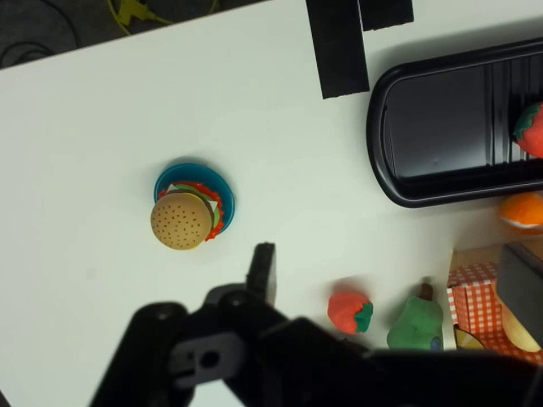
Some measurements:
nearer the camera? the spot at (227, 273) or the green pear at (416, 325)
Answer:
That would be the green pear at (416, 325).
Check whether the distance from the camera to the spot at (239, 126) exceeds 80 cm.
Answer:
nope
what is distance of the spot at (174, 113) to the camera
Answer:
Maybe 47.8 cm.
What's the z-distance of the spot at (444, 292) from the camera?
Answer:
About 51.5 cm from the camera.
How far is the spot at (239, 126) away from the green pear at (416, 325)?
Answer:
Around 31.4 cm, point to point.
